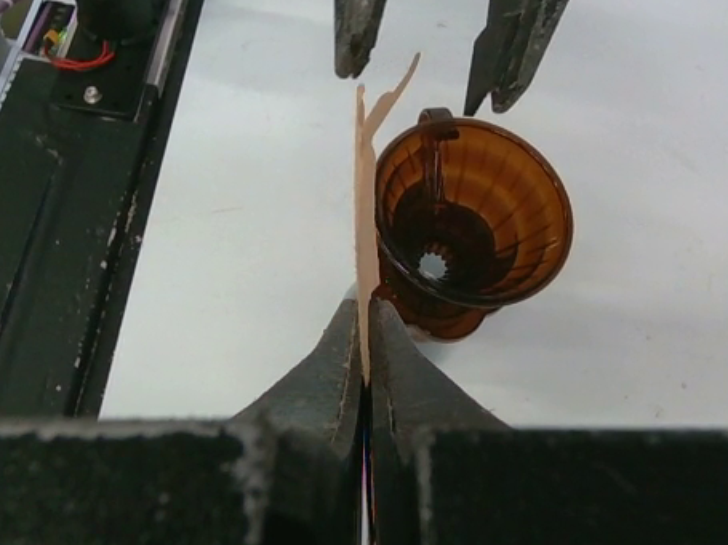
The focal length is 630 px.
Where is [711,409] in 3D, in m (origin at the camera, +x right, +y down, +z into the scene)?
(0.286, 0.113, 0.513)

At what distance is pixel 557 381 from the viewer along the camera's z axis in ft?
1.650

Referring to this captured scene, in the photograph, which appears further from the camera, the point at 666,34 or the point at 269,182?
the point at 666,34

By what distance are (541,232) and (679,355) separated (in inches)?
10.98

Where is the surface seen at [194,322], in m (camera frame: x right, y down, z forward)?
(-0.128, 0.037, 0.477)

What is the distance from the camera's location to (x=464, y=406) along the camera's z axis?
0.086 metres

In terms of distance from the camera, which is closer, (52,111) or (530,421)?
(530,421)

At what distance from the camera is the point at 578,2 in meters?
0.673

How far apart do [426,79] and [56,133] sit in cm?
33.4

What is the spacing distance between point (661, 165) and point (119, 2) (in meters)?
0.517

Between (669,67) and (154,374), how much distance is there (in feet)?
1.962

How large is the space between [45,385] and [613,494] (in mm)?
479

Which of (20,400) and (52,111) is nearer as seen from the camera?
(20,400)

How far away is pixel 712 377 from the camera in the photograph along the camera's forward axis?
0.524 m

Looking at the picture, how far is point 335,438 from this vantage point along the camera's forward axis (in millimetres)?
73

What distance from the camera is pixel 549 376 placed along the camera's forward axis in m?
0.503

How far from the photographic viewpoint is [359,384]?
3.79 inches

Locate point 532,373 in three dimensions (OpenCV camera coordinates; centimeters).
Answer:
(13.4, 8.0, 50.2)

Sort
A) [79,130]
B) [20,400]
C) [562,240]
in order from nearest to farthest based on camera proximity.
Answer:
[562,240] → [20,400] → [79,130]

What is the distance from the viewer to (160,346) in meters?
0.468

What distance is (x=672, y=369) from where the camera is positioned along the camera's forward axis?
0.521 meters

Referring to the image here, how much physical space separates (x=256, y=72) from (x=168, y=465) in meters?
0.580

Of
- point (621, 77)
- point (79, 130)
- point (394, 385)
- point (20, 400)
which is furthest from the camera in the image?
point (621, 77)
